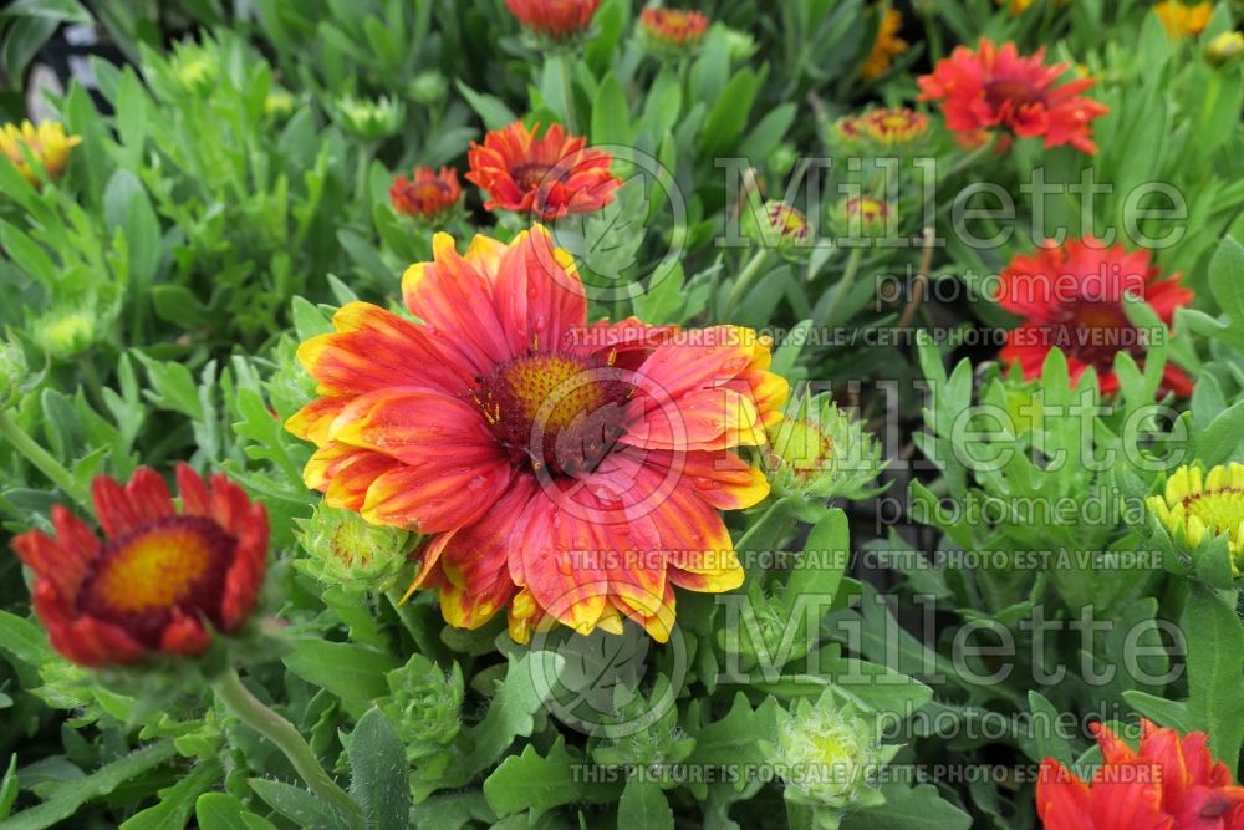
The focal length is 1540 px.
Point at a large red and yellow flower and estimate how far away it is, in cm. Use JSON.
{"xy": [538, 439], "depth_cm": 27.3}
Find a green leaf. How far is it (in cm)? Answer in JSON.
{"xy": [342, 668], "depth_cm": 27.1}
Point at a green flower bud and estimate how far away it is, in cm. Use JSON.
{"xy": [830, 753], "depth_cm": 24.4}
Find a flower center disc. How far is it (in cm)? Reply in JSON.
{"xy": [554, 411], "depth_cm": 27.6}
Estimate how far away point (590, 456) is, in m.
0.274
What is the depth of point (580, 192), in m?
0.320
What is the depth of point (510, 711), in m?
0.262
